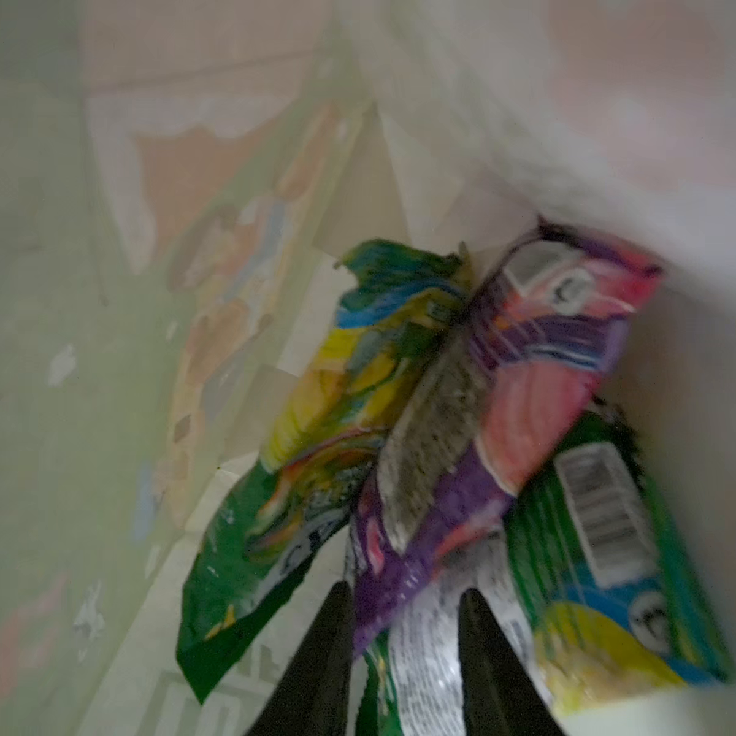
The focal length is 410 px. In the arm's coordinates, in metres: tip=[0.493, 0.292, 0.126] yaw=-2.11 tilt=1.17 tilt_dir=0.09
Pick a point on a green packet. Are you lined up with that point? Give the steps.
Green packet: at (584, 576)
Spot straight below the gripper: (529, 593)
Offset right in the picture ≈ 0.016 m
Offset up in the picture ≈ 0.005 m
Picture right, in the arm's axes = (cos(yaw), sin(yaw)) = (cos(-2.11), sin(-2.11)) = (-0.513, -0.858)
Picture up, in the arm's axes = (-sin(yaw), cos(yaw)) = (0.858, -0.513)
Move = offset right × picture right + offset up × picture up = 0.016 × (-0.513, -0.858) + 0.005 × (0.858, -0.513) = (-0.004, -0.016) m
New position = tip + move = (0.493, 0.292) + (-0.004, -0.016) = (0.489, 0.276) m
Distance to move = √((-0.004)² + (-0.016)²) = 0.016 m
Lined up (within 0.02 m)? 0.016 < 0.02, so yes
